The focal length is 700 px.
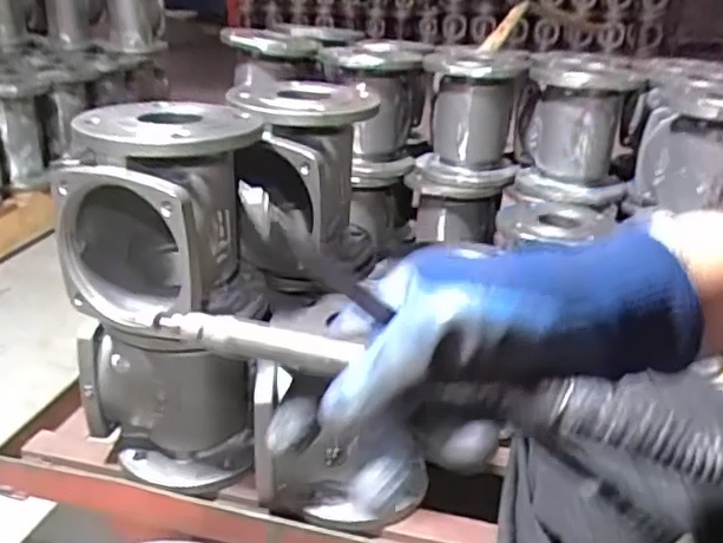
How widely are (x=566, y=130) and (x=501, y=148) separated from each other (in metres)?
0.270

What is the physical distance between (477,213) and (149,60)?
136.8 centimetres

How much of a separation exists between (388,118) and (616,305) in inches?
36.47

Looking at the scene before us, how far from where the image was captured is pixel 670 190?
968 mm

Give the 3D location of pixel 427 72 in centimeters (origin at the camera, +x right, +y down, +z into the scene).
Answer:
(12.3, -37.2, 130.8)

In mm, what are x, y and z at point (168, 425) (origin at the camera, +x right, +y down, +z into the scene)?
(-220, 175, 797)

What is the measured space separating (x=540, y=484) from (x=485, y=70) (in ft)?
2.881

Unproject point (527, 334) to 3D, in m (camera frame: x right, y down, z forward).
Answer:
(0.062, 0.023, 0.259)

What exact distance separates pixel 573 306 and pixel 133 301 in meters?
0.542

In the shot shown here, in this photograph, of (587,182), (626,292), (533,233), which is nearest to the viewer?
(626,292)

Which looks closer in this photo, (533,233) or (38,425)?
(38,425)

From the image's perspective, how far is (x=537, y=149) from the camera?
1233 mm

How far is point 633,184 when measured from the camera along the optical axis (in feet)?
3.816

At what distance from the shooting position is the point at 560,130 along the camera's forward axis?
112.0cm

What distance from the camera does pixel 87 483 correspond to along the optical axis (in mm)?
760

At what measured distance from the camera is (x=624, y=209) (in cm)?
116.8

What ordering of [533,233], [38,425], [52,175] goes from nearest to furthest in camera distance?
[38,425], [533,233], [52,175]

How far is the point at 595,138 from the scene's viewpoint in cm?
115.4

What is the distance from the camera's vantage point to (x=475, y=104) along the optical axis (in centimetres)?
123.4

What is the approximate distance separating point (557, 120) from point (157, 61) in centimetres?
154.6

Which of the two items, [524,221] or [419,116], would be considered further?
[419,116]

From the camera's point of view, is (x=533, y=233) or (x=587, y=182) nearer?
(x=533, y=233)

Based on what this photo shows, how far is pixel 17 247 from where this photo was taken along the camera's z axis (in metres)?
1.503
